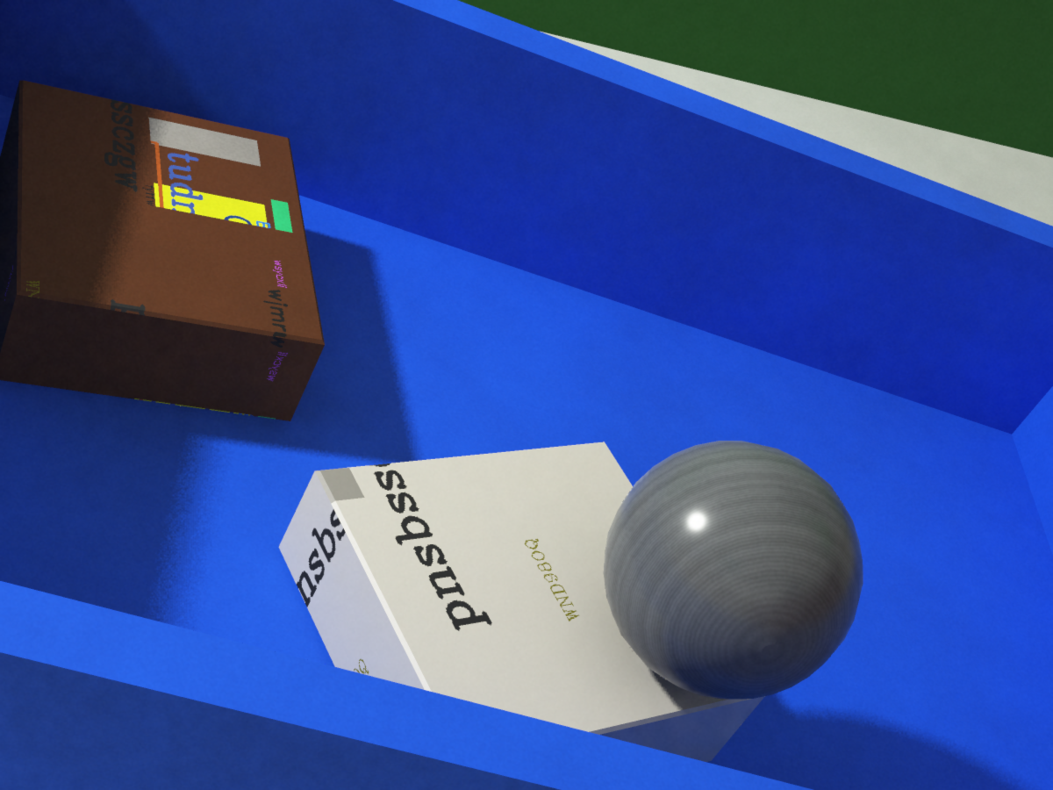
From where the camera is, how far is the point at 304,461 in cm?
41.4

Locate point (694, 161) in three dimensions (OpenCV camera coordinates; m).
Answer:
(0.050, -0.070, 0.486)

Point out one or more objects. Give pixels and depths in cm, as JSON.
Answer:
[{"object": "ball", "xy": [733, 570], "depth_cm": 33.3}]

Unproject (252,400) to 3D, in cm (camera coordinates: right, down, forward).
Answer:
(-6.9, 0.1, 41.3)

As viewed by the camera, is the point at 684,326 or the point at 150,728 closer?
the point at 150,728

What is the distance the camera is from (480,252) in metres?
0.508

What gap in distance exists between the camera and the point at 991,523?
518 millimetres

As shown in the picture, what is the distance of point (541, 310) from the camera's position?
19.75 inches

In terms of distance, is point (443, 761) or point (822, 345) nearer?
point (443, 761)

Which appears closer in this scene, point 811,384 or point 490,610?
point 490,610

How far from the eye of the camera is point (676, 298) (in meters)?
0.521

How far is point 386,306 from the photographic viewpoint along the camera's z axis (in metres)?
0.472

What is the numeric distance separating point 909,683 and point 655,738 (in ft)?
0.362

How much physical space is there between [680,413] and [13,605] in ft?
0.877

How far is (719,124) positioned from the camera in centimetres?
47.8

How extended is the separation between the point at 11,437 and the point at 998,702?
0.899ft

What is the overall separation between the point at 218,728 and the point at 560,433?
0.690 ft

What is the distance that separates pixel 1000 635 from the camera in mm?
479
